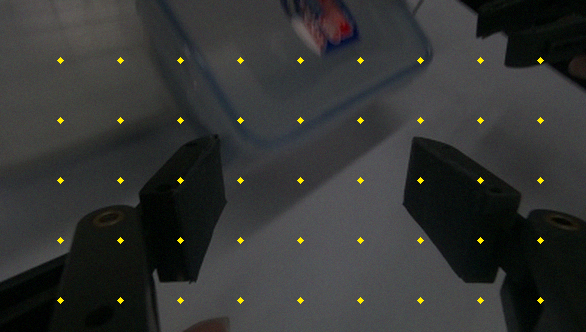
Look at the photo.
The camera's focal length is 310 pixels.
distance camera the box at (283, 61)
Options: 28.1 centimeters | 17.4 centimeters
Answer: 17.4 centimeters
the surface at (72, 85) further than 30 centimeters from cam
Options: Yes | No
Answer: No
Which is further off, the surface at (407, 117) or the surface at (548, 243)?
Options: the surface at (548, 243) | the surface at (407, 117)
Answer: the surface at (407, 117)
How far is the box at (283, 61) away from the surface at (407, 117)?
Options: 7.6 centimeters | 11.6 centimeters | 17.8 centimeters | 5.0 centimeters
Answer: 17.8 centimeters
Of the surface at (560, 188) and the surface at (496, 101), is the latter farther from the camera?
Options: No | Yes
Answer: Yes
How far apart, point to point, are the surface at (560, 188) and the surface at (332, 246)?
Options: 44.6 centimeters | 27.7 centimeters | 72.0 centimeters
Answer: 27.7 centimeters
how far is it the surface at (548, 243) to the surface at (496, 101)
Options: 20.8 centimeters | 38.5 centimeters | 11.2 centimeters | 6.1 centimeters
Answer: 38.5 centimeters
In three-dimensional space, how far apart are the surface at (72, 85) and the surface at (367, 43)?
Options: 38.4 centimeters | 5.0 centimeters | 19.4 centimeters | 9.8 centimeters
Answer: 19.4 centimeters
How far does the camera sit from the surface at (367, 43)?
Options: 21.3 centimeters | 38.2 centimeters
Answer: 21.3 centimeters
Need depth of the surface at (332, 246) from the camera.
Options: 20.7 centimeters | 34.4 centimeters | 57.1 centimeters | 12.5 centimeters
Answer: 20.7 centimeters
